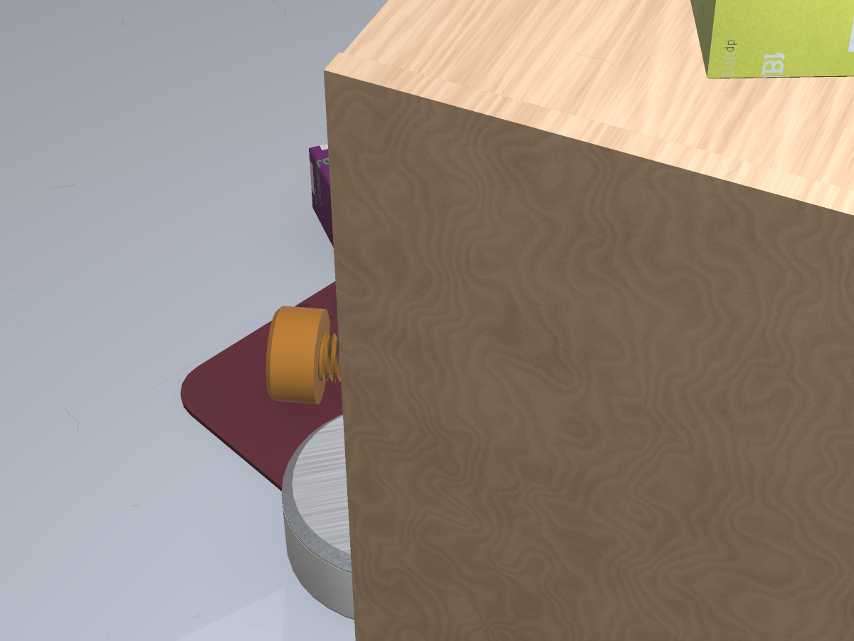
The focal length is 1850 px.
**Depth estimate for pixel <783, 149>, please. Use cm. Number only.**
37.4

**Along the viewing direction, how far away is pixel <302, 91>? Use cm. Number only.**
90.2

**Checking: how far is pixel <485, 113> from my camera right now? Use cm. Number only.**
38.3

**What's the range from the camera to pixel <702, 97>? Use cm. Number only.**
38.7

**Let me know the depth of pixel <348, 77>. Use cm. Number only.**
39.3

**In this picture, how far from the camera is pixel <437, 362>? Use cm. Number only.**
43.8

